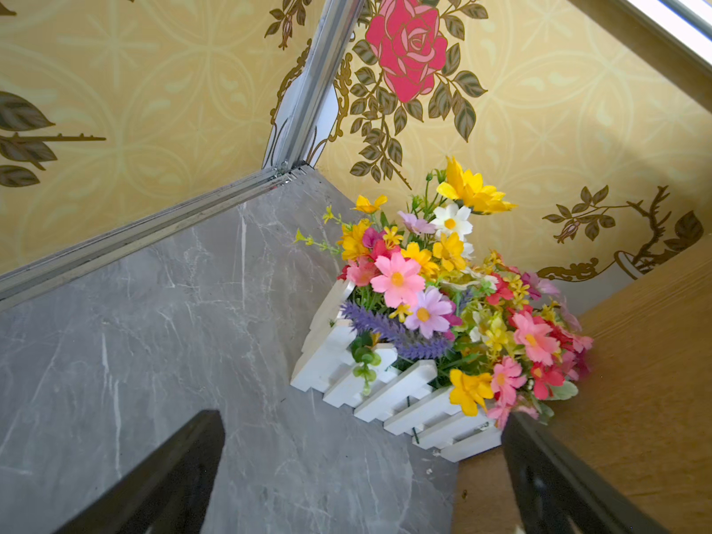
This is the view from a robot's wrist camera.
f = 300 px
<question>I need to know if point (399, 414) is closer than 10 centimetres to the camera.
A) No B) Yes</question>
<answer>A</answer>
<question>How far back from the lens is point (30, 318)?
A) 36.1 centimetres B) 86.0 centimetres C) 55.8 centimetres D) 23.4 centimetres</question>
<answer>D</answer>
<question>Work out how far point (120, 79) is from the camera's viewpoint.
A) 47.5 centimetres B) 25.4 centimetres</question>
<answer>B</answer>
<question>Length of the straight line joining point (30, 318) and point (399, 414)?
A) 12.8 centimetres B) 8.1 centimetres C) 32.0 centimetres D) 20.2 centimetres</question>
<answer>C</answer>
<question>Q: distance between point (620, 382) and point (78, 312)?
A) 43.2 centimetres B) 24.2 centimetres</question>
<answer>A</answer>
